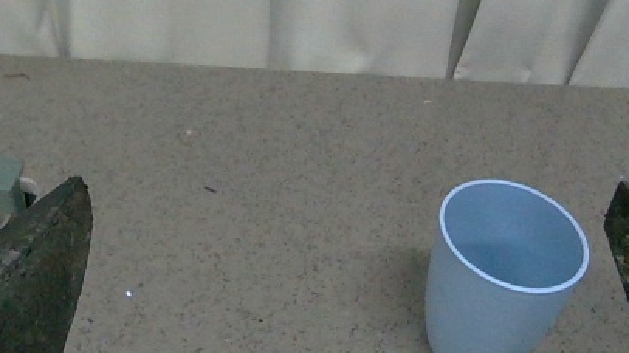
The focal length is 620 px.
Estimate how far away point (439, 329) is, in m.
0.358
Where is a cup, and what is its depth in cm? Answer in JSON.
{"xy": [510, 256], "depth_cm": 37.8}
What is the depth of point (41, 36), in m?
0.635
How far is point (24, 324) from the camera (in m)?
0.079
